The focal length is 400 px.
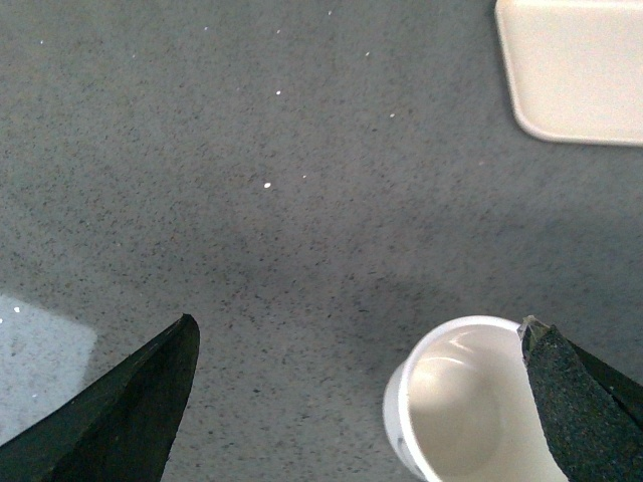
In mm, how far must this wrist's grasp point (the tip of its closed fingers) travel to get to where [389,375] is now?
191

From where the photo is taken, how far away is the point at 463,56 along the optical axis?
423 millimetres

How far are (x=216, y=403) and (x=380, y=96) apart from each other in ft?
1.012

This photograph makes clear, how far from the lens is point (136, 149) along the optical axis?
1.170ft

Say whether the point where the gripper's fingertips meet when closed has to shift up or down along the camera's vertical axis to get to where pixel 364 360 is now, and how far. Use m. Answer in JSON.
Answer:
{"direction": "down", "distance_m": 0.058}

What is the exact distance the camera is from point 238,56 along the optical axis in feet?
1.363

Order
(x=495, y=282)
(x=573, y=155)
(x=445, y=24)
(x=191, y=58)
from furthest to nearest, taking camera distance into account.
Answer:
(x=445, y=24) → (x=191, y=58) → (x=573, y=155) → (x=495, y=282)

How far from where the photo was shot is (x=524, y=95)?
39.7 cm

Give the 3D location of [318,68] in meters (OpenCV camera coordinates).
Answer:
(-0.002, -0.182, 0.409)

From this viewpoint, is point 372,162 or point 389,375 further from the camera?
point 372,162

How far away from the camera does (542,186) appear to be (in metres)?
0.347

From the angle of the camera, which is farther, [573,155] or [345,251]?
[573,155]

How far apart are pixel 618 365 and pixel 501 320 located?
0.149 m

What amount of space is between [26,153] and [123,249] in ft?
0.472

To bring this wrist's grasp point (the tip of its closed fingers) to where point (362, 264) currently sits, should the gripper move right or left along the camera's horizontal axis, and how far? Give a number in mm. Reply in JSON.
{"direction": "right", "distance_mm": 23}

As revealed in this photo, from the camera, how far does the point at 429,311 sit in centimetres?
29.5

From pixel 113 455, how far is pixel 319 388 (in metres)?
0.216

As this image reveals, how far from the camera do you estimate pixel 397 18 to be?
1.480 feet

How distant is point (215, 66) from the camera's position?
40.8 centimetres

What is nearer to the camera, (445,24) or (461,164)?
(461,164)

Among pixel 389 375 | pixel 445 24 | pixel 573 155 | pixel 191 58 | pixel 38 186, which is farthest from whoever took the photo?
pixel 445 24

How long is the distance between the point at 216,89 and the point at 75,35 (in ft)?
0.594

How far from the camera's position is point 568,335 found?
0.950 feet

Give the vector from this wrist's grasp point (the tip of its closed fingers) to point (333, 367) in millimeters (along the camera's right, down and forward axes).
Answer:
(0, 62, 176)

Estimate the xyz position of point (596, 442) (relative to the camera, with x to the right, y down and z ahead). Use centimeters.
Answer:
(5.3, 3.8, 7.6)

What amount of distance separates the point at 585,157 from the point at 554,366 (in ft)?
1.160

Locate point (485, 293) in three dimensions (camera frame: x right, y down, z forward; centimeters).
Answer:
(12.4, 3.5, 30.1)
